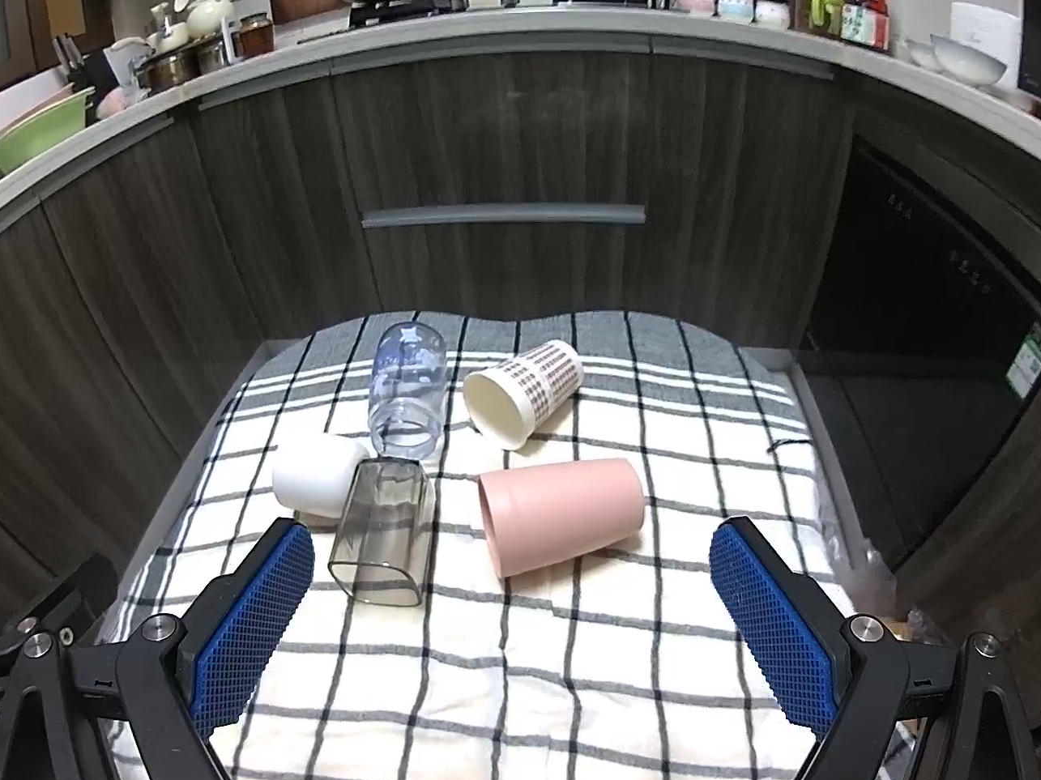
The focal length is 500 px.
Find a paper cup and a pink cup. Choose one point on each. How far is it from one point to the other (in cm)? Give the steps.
Paper cup: at (513, 397), depth: about 38.7 cm
Pink cup: at (544, 513), depth: about 30.6 cm
Difference in the image plane: about 7.4 cm
Depth difference = 38.7 - 30.6 = 8.1 cm
Distance = sqrt(difference in the image plane^2 + depth difference^2) = sqrt(7.4^2 + 8.1^2) = 11.0 cm
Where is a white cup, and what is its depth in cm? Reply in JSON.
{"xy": [315, 466], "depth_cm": 34.8}
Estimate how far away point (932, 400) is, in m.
0.526
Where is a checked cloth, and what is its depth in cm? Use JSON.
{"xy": [576, 718], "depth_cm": 25.5}
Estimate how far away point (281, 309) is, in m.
1.191
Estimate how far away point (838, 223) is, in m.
0.808
